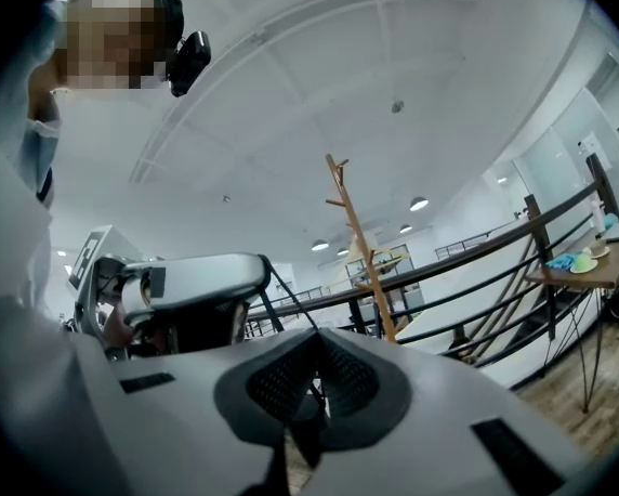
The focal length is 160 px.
estimated depth of the spot at pixel (291, 180) - 3.5 m.
the coat rack at (359, 245) distance to camera - 0.7 m.
farther item, the spot at pixel (301, 157) vs the spot at pixel (293, 184) - The spot at pixel (293, 184).
dist the coat rack at (359, 245) to the spot at pixel (301, 157) - 2.9 m.
foreground pick, the spot at pixel (206, 128) vs the spot at pixel (378, 167) - The spot at pixel (206, 128).
depth order the spot at pixel (422, 317) vs the spot at pixel (358, 155) - farther - The spot at pixel (358, 155).
the spot at pixel (378, 167) distance from the spot at pixel (206, 128) - 3.6 m.
